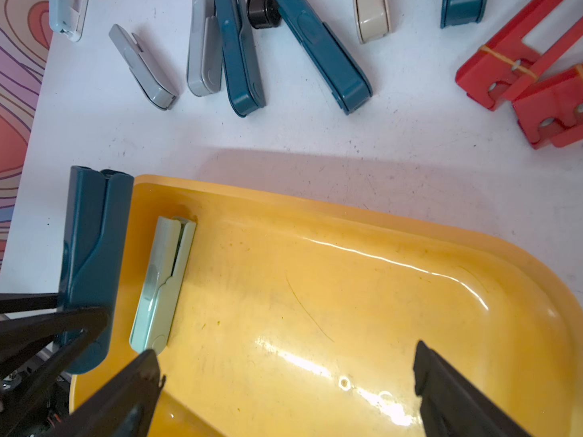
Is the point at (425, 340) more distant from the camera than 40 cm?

no

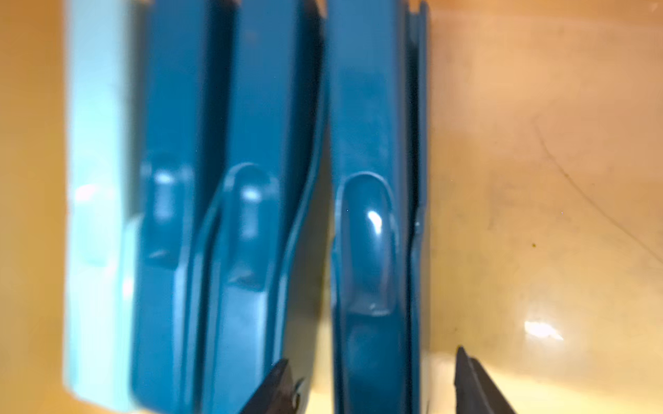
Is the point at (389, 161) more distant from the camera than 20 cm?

no

